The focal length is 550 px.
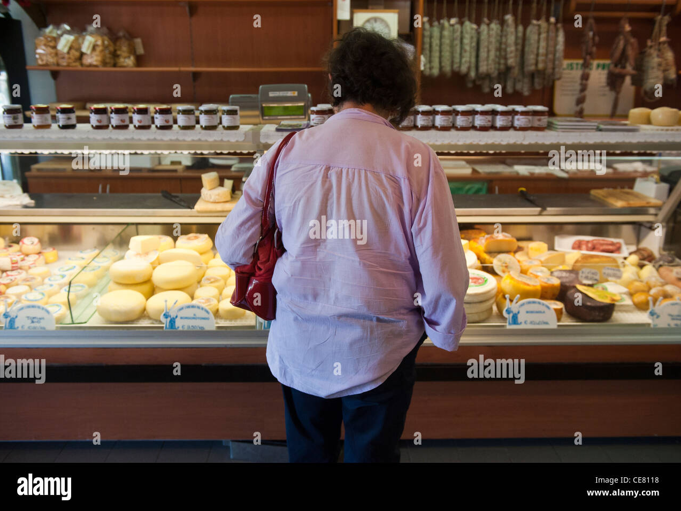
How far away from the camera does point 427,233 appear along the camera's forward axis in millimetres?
1534

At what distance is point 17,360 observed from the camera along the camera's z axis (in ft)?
7.98

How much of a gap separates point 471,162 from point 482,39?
2.18 metres

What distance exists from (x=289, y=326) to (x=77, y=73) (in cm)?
538

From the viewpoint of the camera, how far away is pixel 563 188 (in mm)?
3144

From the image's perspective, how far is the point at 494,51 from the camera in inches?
204

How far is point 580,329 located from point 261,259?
1558 mm

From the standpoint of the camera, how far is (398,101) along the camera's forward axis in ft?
5.33

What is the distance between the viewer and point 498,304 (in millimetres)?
2581

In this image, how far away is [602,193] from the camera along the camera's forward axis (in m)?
3.05

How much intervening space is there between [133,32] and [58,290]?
4196mm

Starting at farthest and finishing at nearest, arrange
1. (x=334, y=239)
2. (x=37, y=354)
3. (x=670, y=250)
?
1. (x=670, y=250)
2. (x=37, y=354)
3. (x=334, y=239)

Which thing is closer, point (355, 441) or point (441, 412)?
point (355, 441)

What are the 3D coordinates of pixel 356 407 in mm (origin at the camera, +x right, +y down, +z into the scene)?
(49, 484, 1748)

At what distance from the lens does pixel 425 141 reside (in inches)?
92.7

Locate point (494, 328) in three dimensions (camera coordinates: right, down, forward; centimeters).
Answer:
(69, 33, 247)

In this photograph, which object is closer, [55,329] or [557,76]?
[55,329]

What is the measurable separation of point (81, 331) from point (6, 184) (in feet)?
3.30

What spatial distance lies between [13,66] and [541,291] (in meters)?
5.82

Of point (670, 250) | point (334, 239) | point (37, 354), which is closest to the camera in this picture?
point (334, 239)

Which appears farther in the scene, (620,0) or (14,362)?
(620,0)

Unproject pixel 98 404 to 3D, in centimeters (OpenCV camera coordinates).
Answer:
(-113, 69, 255)

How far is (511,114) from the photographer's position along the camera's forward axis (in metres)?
2.46
